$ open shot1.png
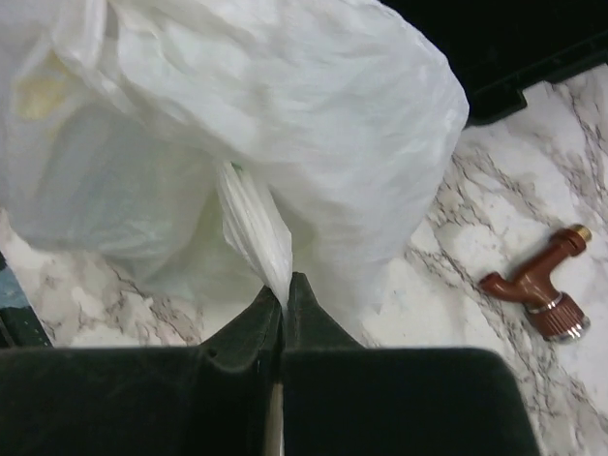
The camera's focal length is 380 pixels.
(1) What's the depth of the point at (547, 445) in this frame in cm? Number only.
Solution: 32.9
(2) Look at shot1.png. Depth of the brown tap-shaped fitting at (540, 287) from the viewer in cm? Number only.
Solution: 31.4
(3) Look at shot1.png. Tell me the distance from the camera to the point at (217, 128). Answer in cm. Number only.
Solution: 12.9
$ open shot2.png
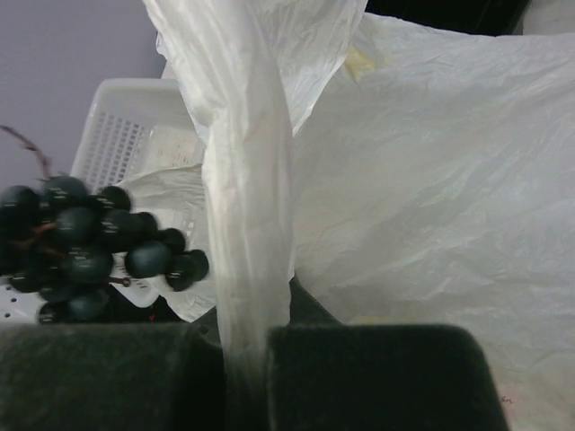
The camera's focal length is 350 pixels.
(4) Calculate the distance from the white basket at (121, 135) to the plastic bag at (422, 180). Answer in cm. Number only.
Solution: 53.6
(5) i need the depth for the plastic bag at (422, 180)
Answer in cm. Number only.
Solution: 29.0
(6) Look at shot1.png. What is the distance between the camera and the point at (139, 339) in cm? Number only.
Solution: 28.3
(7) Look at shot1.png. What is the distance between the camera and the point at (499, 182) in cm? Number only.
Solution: 34.1
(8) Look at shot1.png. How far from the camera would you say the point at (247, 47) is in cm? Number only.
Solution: 12.9
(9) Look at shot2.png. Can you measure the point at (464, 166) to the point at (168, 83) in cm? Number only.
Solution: 35.2
